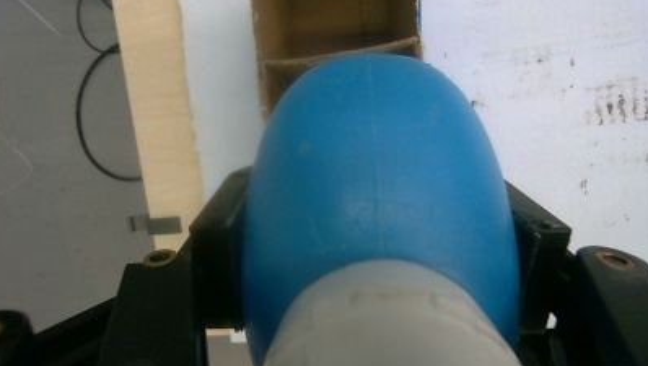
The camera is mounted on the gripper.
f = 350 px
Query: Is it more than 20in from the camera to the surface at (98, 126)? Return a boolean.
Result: true
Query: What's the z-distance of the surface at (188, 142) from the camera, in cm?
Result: ~41.6cm
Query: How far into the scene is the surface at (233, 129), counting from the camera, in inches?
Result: ~15.6in
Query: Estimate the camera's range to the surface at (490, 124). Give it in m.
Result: ~0.367m
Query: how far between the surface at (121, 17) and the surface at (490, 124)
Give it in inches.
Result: ~16.8in
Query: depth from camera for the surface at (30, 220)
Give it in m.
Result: ~1.174m
